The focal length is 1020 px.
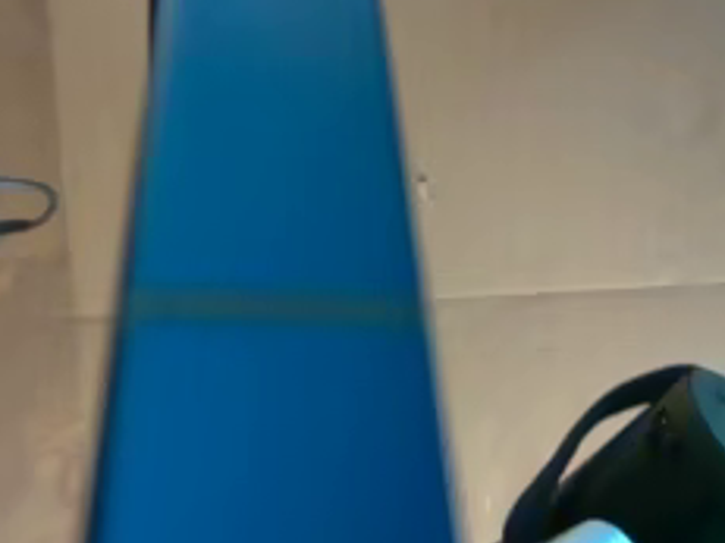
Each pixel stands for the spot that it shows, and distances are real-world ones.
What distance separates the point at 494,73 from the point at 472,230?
0.485 feet

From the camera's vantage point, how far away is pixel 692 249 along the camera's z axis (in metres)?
0.970

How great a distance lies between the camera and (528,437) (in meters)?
1.006

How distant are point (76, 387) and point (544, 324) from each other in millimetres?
459

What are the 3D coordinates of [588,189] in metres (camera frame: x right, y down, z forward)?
(0.205, -0.076, 0.969)

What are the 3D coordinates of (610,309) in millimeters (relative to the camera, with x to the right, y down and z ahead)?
(226, 34, 982)

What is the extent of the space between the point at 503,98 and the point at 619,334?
0.244 metres

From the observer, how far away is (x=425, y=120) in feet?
3.184

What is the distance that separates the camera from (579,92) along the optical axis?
95.7 centimetres

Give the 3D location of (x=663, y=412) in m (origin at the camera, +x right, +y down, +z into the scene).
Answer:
(0.078, 0.037, 0.281)

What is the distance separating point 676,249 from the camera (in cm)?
97.0

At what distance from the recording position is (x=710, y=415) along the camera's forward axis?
0.272m

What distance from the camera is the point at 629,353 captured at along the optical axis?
986 millimetres

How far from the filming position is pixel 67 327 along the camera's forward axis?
0.976 m

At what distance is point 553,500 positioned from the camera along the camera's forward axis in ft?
0.982
